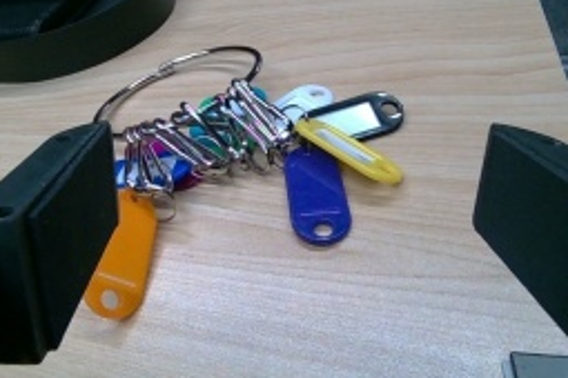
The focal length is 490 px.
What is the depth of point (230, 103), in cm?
20.6
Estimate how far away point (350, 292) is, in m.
0.15
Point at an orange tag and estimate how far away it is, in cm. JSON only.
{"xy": [116, 287], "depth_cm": 16.1}
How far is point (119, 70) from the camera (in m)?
0.29
